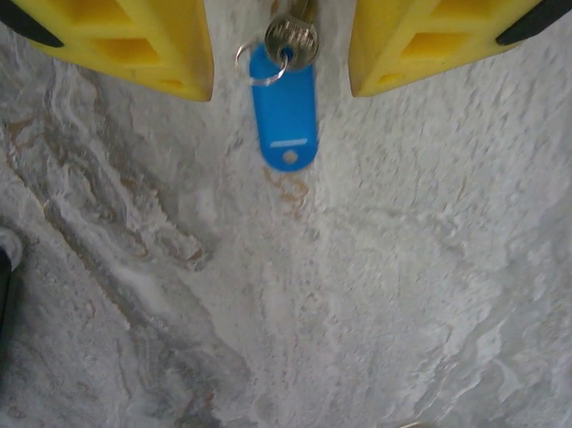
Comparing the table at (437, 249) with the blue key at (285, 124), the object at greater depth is the table.
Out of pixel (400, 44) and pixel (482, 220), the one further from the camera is pixel (482, 220).
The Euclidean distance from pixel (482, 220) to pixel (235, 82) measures 12 centimetres.
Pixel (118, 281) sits 18 centimetres from the camera.
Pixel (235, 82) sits 13 centimetres from the camera.
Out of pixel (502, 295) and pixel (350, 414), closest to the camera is pixel (502, 295).
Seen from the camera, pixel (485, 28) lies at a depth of 6 centimetres.
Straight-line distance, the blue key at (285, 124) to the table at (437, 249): 9 centimetres.
